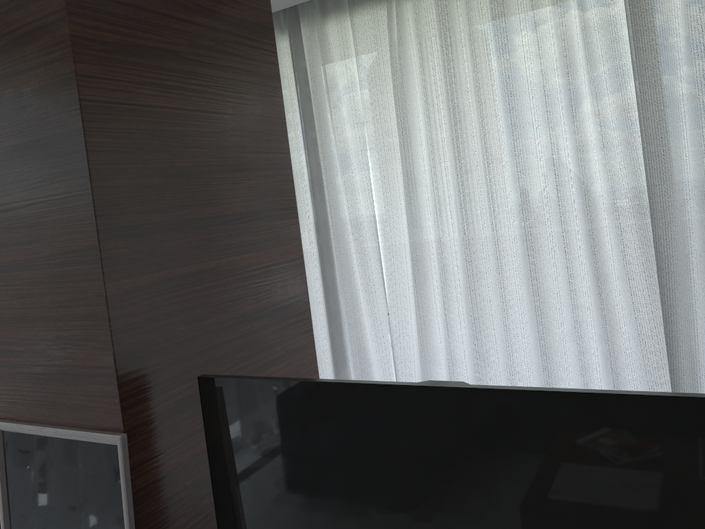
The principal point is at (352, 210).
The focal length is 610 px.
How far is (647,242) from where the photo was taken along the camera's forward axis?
2.18 meters

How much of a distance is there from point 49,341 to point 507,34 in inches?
73.7

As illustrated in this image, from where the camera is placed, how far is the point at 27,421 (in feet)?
5.07

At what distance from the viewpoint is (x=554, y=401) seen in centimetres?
104

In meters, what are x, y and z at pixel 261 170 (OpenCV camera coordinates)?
(-0.29, -0.12, 1.90)

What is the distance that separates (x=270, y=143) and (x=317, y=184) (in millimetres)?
903

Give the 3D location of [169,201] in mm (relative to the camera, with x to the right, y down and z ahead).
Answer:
(-469, -22, 1556)

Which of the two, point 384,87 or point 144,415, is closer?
point 144,415

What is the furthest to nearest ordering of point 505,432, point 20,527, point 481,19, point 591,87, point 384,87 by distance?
point 384,87 > point 481,19 > point 591,87 > point 20,527 > point 505,432

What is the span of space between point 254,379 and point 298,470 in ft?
0.71

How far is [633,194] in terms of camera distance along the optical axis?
2.20 m

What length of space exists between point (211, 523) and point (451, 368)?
1.28 m

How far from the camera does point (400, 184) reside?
2.68m

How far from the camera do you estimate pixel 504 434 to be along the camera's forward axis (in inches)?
43.0

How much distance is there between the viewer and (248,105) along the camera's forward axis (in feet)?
6.16

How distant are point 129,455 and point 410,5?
2016 mm

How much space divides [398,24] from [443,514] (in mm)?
1939

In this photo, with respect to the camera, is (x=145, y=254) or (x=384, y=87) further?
(x=384, y=87)

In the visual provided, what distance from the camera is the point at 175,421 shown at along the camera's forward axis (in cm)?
150

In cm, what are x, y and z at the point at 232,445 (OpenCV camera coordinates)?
(-28, 55, 141)

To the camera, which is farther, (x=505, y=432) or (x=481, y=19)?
(x=481, y=19)

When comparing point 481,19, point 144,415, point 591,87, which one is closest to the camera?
point 144,415

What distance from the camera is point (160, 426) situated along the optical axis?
1458 mm
